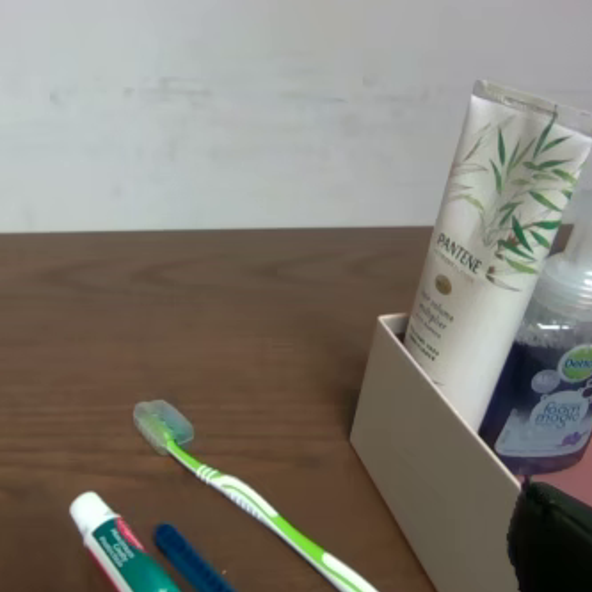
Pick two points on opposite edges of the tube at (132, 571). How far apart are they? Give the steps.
Actual size ≈ 2.0 cm
Opposite edges: (113, 587), (151, 557)
Size in pixels = √((151 − 113)² + (587 − 557)²) = 48 px
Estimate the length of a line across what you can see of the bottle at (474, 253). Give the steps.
Actual size ≈ 5.1 cm
Opposite edges: (431, 240), (538, 273)
Size in pixels = √((538 − 431)² + (273 − 240)²) = 112 px
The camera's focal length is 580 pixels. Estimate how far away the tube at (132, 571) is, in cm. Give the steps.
Depth = focal length × actual size / size in pixels = 580 × 2.0 / 48 = 24.2 cm
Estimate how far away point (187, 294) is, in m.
0.509
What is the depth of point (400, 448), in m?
0.291
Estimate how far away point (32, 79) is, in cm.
52.4
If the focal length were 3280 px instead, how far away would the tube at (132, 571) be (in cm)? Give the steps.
Depth = focal length × actual size / size in pixels = 3280 × 2.0 / 48 = 136.7 cm
